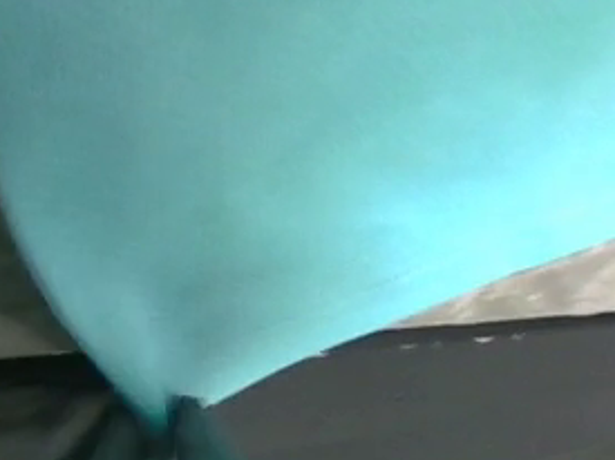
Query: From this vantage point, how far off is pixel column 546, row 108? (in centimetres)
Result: 14.0 cm
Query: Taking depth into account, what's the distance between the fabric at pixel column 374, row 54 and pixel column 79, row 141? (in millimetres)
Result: 39 mm
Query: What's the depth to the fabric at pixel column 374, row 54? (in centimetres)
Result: 11.4 cm
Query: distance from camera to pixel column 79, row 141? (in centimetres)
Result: 10.0 cm
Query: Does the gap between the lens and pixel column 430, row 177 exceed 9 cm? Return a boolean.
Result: true
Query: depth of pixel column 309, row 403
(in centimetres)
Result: 18.5 cm
